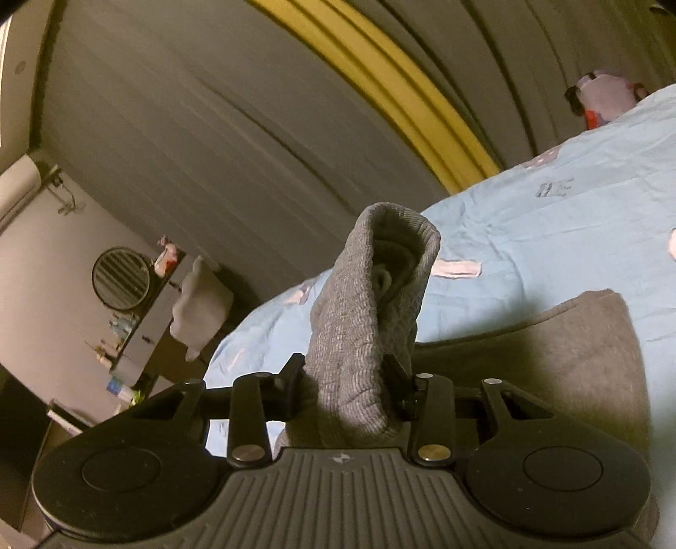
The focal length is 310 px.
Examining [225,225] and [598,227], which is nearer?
[598,227]

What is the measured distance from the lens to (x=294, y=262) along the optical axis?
1.623m

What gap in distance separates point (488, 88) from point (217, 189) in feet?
4.048

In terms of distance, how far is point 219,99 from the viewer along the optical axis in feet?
3.348

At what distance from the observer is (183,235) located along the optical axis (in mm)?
1663

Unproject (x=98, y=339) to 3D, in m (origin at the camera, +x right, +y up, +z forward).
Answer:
(-1.484, -0.317, 1.465)

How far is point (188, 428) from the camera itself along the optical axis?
6.2 centimetres

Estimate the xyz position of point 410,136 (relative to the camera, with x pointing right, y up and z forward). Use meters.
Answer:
(0.236, 0.529, 0.994)

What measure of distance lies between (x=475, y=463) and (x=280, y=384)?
0.239 feet

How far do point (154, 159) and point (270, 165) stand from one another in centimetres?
66.5

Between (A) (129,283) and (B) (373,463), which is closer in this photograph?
(B) (373,463)

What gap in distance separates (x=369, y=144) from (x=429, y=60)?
0.390 meters

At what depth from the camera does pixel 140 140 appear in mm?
1214

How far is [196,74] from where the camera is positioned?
3.075 feet

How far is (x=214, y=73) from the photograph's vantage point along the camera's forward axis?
3.065ft

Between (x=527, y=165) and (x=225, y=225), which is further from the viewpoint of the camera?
(x=225, y=225)

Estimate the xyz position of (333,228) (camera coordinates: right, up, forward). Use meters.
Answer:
(-0.043, 0.268, 1.411)

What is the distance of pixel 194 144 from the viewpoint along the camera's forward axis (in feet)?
3.908

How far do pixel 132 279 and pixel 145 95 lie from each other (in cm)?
121.7

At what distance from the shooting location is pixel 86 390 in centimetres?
132.4

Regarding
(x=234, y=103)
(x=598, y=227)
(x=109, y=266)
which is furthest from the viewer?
(x=109, y=266)

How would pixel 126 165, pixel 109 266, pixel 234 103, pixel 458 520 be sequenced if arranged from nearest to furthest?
pixel 458 520 < pixel 234 103 < pixel 126 165 < pixel 109 266

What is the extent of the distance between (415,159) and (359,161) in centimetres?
21.6
